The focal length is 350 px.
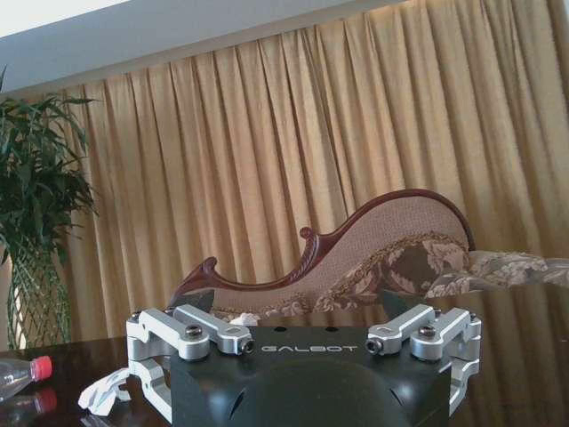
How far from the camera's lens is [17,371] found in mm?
494

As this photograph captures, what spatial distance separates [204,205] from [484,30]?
224.6 cm

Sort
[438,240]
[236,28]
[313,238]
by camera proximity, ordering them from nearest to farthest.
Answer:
[438,240], [313,238], [236,28]

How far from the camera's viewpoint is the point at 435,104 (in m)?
2.33

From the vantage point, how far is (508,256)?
1.36m

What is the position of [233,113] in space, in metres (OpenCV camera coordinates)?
(-0.349, -0.741, 2.520)

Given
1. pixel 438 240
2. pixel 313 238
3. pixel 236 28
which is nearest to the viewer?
pixel 438 240

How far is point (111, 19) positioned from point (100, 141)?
1.03 metres

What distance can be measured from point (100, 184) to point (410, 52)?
8.092ft

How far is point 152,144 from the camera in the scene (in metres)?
2.61

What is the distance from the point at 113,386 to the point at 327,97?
232.2 cm

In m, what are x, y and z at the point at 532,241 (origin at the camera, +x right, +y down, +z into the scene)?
(1.566, 0.163, 2.155)

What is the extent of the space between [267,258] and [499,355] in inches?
82.54

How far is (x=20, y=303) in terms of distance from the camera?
196.4 cm

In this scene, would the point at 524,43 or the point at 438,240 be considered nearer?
the point at 438,240

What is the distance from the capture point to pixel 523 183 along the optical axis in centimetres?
218.5

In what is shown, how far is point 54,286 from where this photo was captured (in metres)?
2.04

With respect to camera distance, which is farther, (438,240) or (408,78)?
(408,78)

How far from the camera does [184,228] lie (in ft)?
8.44

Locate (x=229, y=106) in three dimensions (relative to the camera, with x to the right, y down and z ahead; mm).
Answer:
(-376, -795, 2527)

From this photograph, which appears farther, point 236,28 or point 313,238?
point 236,28

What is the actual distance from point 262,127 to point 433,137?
3.845ft

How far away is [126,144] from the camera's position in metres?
2.64
